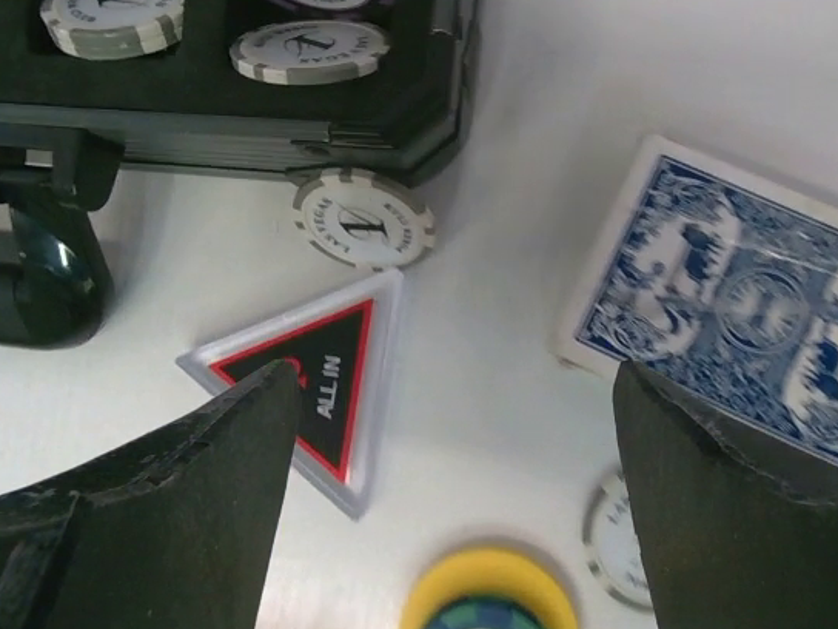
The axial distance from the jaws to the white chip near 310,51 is 6cm.
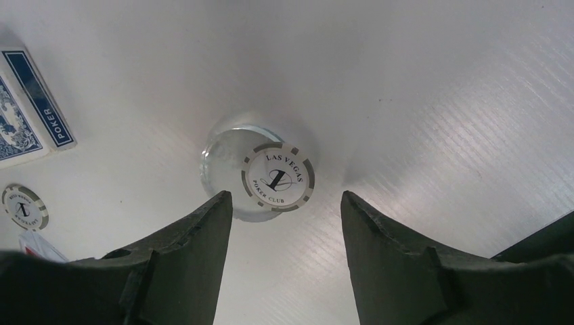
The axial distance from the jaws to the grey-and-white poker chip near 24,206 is 4cm.
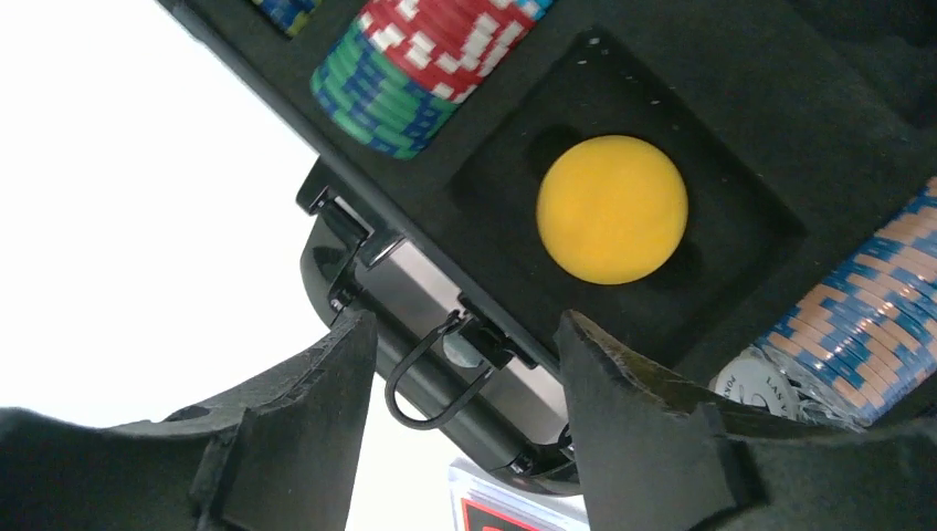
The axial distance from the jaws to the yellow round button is 3cm.
